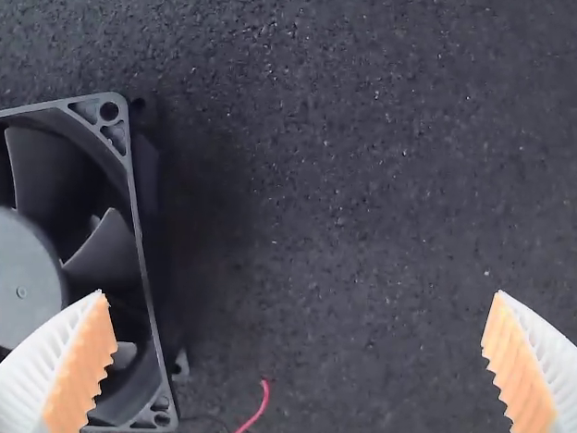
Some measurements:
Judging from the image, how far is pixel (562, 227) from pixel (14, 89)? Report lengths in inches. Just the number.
7.5
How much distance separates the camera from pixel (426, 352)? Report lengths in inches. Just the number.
6.4
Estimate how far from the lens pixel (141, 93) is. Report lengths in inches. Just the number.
5.4
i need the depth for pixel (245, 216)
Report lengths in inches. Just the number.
5.8
